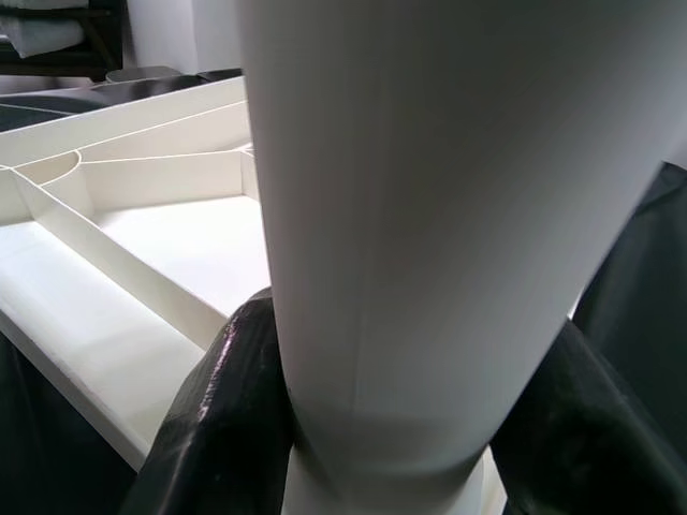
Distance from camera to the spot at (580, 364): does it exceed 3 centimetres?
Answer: Yep
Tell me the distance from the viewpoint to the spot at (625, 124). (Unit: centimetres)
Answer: Approx. 4.9 centimetres
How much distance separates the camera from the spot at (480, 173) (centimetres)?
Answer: Approx. 5.1 centimetres
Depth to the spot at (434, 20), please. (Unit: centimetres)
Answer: Approx. 4.3 centimetres
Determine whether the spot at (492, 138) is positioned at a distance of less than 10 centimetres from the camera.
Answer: Yep
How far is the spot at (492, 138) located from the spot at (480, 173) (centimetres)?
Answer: Approx. 0.4 centimetres
